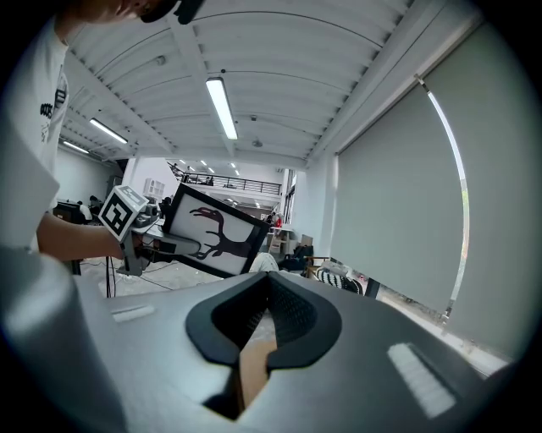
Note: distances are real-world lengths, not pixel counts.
Please estimate how far the point at (251, 94) lies from the point at (318, 150). Roughly is fine.

Best guess: 1.6 m.

Depth to the point at (250, 205), please. Roughly is fine.

Depth: 5.4 m.

Measure how far the point at (334, 243) and the point at (339, 186) are from each other. Roughly is fine.

Roughly 1.0 m in a straight line.

Estimate the camera's range to the point at (383, 238). Roughly is fine.

I'd say 1.0 m.

So how far away from us is the point at (334, 243) in this picture? Roughly is fine.

It's 1.9 m away.

Give me the range from the camera to the point at (318, 150). Roughly is fine.

2.4 m from the camera.

